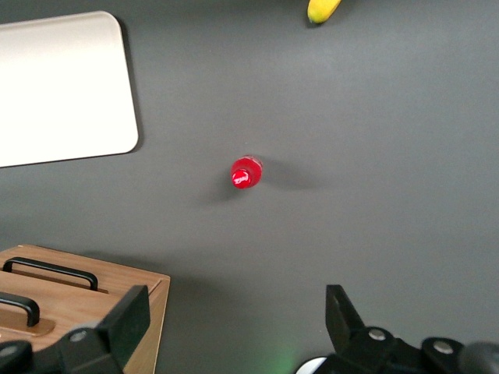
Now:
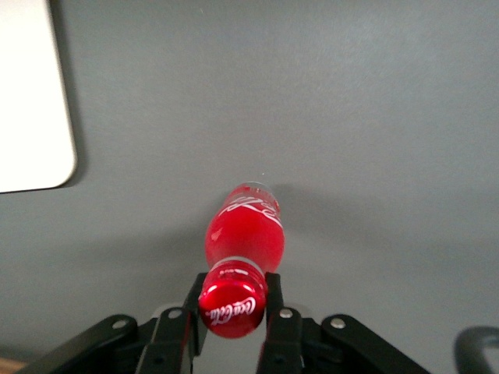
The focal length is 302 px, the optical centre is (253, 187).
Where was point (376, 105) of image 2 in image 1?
[309, 102]
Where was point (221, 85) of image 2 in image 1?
[221, 92]
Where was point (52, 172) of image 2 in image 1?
[124, 141]
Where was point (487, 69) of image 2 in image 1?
[371, 81]
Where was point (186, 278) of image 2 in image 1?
[202, 205]
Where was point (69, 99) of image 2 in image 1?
[134, 101]
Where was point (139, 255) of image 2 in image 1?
[174, 192]
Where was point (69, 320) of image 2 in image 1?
[133, 232]
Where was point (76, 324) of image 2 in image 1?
[137, 235]
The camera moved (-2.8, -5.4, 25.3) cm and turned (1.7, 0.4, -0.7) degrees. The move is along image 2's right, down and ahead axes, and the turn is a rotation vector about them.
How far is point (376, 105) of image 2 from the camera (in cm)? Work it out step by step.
In image 1: (309, 102)
Lens distortion: small
Corrected for the turn = (309, 102) rotated by (-1.7, -0.4, 0.7) degrees = (307, 112)
Parallax in x = 307 - 376 = -69 px
Pixels from centre = 307 - 253 = 54 px
Depth = (focal length × move right - pixels from centre × move ahead) / parallax = (302 × (-2.8) - 54 × 25.3) / (-69) = (-845.6 - 1366.2) / (-69) = -2211.8 / (-69) = 32.1 cm
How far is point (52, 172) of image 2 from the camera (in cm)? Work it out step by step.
In image 1: (124, 141)
Lens distortion: small
Corrected for the turn = (124, 141) rotated by (-1.7, -0.4, 0.7) degrees = (123, 148)
Parallax in x = 123 - 52 = 71 px
Pixels from centre = 123 - 253 = -130 px
Depth = (focal length × move right - pixels from centre × move ahead) / parallax = (302 × (-2.8) - (-130) × 25.3) / 71 = (-845.6 - (-3289)) / 71 = 2443.4 / 71 = 34.4 cm
